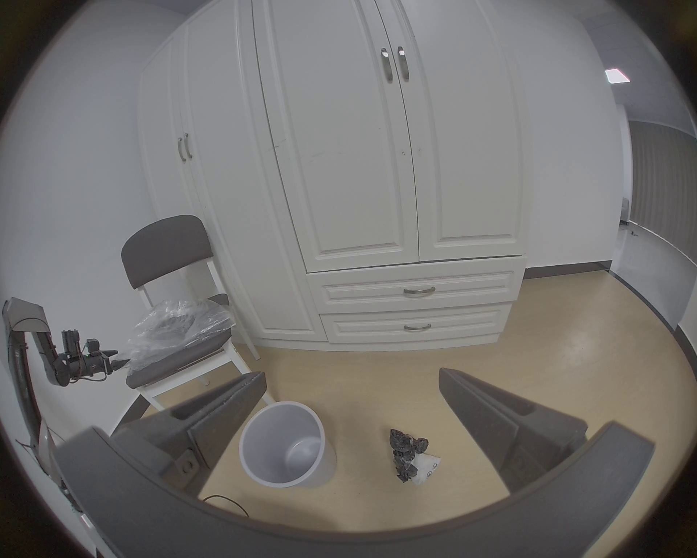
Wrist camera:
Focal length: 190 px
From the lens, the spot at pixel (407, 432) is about 50.7 centimeters away.
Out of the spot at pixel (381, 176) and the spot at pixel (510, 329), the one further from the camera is the spot at pixel (510, 329).
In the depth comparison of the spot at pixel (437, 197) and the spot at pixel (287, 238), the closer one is the spot at pixel (437, 197).
